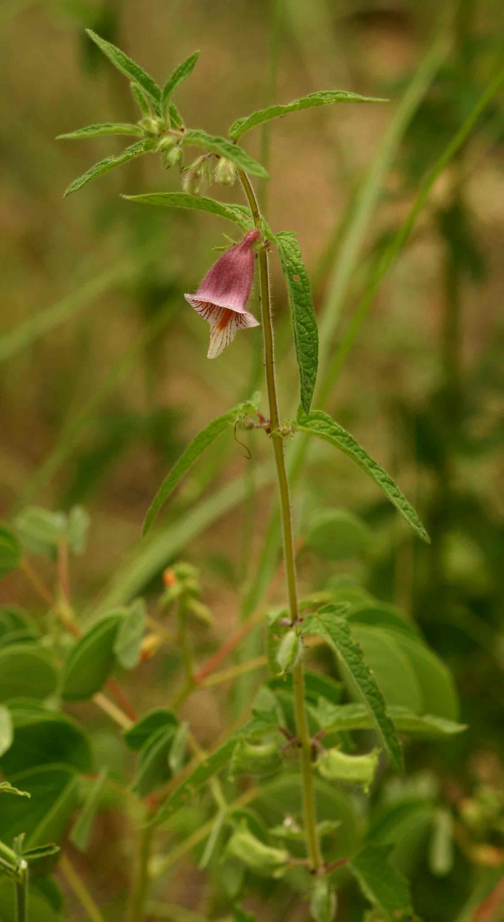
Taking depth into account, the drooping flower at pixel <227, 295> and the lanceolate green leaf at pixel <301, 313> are 3.1 centimeters apart.
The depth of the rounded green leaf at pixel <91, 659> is 40.5 centimeters.
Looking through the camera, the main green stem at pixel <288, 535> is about 34.9 centimeters away.
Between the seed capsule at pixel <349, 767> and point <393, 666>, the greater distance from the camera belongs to point <393, 666>.
